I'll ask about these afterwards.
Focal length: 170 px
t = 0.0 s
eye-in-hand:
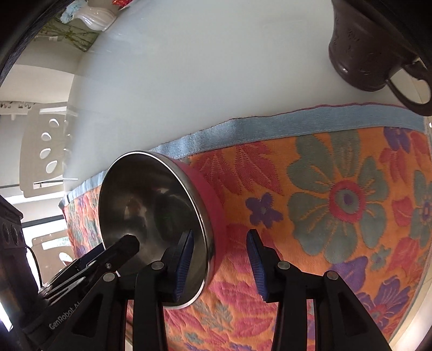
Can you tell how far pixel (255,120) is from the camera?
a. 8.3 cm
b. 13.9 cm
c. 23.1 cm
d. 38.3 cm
b
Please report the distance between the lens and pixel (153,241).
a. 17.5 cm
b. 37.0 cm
a
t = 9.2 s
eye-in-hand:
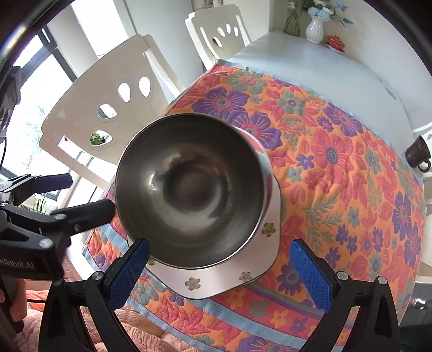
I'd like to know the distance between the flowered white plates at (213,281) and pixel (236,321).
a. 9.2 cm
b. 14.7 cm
a
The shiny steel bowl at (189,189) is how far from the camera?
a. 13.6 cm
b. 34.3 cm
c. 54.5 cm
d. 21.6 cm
a
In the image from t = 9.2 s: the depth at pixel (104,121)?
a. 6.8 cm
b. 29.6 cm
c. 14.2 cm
b
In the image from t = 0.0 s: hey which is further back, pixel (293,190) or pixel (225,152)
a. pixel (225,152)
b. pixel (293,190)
a
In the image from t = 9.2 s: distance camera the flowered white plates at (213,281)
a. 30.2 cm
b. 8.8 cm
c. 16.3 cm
c
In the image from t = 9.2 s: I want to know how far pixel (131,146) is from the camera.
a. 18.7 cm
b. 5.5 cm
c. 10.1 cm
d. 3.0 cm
c
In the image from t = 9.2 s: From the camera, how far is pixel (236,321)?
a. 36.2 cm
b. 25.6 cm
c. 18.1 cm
c
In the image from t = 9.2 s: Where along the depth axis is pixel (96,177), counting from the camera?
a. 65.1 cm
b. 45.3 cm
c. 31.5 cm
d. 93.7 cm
c
